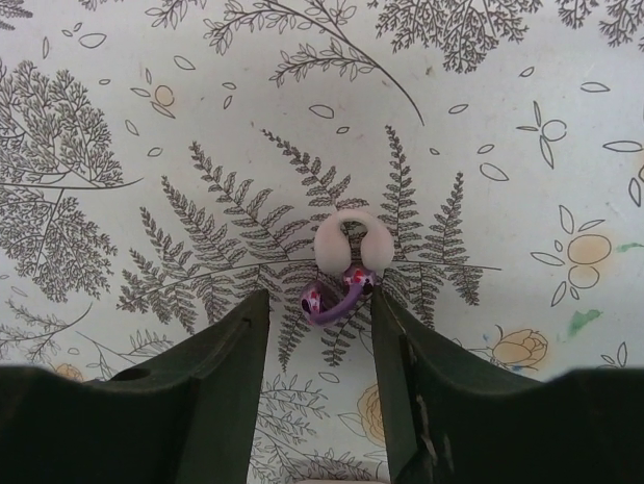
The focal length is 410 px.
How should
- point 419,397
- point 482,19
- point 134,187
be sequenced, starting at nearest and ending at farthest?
point 419,397 → point 482,19 → point 134,187

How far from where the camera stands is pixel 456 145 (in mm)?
132

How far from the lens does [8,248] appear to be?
19.1 centimetres

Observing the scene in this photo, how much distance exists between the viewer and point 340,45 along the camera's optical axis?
12.9 cm

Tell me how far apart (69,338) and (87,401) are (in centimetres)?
19.5

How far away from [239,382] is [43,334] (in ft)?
0.542

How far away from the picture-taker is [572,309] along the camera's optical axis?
0.466 feet

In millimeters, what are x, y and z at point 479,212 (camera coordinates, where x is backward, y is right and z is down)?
(-138, 53, -10)

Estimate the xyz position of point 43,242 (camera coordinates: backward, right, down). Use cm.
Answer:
(-18.5, -12.7, 0.0)

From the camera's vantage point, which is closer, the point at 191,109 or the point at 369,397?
the point at 191,109

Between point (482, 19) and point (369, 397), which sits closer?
point (482, 19)

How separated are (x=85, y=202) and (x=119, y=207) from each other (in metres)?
0.016

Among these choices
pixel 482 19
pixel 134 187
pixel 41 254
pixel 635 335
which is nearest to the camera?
pixel 482 19

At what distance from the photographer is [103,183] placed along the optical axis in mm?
167

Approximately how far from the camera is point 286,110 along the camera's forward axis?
0.140 meters

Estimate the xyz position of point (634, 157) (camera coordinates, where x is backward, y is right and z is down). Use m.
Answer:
(-0.122, 0.094, -0.025)

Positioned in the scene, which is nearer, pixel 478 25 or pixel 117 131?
pixel 478 25

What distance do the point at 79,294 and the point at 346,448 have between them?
144mm

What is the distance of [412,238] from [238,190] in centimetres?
6.7

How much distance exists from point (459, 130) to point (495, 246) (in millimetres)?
42

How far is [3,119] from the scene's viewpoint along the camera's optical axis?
0.167 m

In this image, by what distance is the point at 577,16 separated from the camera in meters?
0.113

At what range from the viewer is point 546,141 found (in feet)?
0.412
